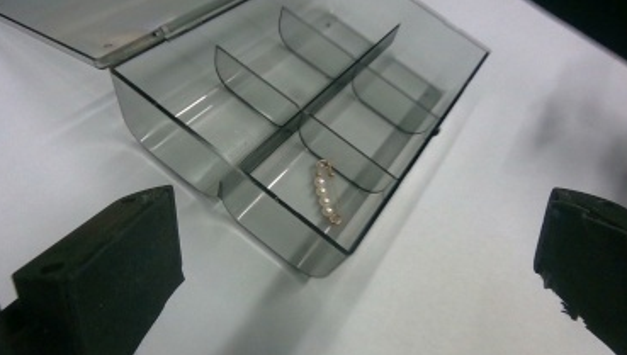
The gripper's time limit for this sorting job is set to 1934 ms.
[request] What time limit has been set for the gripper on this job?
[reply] 1934 ms
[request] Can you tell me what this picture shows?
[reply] A see-through grey box with several compartments sits open on a white surface, with a small pearl-beaded item in one compartment and dark gripper fingers at the left and right edges.
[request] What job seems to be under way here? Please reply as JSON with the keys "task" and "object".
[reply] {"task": "picking up or putting away a small item in a divided box", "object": "pearl-beaded accessory"}
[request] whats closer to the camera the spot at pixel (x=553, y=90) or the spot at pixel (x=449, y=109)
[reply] Pretty sure it's the spot at pixel (x=449, y=109).
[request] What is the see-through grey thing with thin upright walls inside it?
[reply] It is an open plastic organiser box with dividers.
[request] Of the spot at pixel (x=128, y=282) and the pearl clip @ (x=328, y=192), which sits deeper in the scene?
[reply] The pearl clip @ (x=328, y=192), by depth.
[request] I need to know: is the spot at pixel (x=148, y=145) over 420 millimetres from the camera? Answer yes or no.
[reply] no
